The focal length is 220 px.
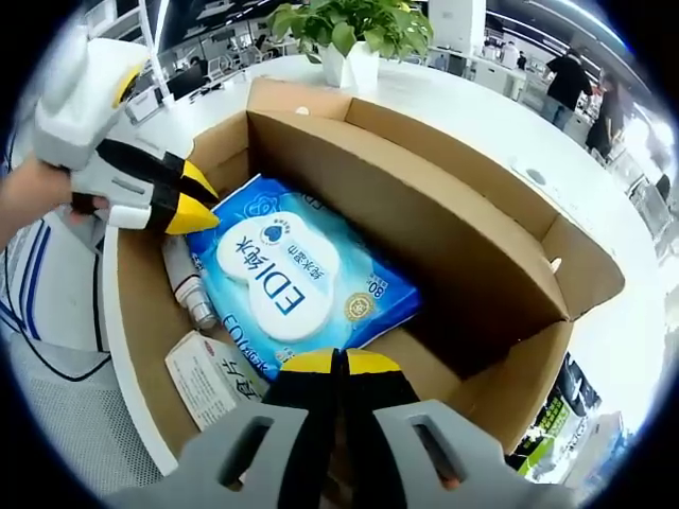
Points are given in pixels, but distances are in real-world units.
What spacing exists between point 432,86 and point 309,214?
0.601m

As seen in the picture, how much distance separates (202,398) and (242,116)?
0.756 feet

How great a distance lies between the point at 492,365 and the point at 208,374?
14.8cm

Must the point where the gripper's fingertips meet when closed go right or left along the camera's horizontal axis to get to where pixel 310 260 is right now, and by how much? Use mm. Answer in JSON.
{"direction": "left", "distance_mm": 31}

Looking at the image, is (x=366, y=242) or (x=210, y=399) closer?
(x=210, y=399)

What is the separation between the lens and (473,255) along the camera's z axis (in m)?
0.088

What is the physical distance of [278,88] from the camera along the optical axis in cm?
18.8

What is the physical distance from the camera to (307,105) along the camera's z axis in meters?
0.227

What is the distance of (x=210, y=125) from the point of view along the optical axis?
40.2cm

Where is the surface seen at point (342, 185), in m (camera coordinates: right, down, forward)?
(0.002, -0.042, 0.138)

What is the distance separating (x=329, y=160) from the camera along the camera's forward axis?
0.133 m

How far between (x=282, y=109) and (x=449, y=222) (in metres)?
0.219

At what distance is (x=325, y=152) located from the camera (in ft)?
0.431

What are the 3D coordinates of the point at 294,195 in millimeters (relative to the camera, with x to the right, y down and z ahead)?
(-38, -46, 181)

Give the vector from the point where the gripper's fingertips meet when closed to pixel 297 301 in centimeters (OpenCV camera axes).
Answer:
(-3.8, -2.4, 0.8)

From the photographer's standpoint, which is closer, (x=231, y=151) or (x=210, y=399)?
(x=210, y=399)

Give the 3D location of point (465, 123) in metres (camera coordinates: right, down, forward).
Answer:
(0.236, -0.240, 0.322)

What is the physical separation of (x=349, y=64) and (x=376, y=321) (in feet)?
1.741

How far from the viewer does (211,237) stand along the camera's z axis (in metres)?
0.169

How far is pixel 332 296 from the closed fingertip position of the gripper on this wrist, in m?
0.032

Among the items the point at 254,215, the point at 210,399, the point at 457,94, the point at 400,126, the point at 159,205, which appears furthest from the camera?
the point at 457,94

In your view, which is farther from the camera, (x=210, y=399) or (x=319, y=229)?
(x=319, y=229)

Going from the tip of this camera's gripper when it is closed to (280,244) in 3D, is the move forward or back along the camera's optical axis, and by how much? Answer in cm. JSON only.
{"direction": "forward", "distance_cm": 3.3}

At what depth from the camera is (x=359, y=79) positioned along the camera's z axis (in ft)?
1.367

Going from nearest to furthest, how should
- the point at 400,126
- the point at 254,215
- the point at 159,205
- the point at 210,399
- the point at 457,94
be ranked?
the point at 210,399, the point at 159,205, the point at 254,215, the point at 400,126, the point at 457,94

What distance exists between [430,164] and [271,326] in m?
0.205

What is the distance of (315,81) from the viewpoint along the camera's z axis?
0.510m
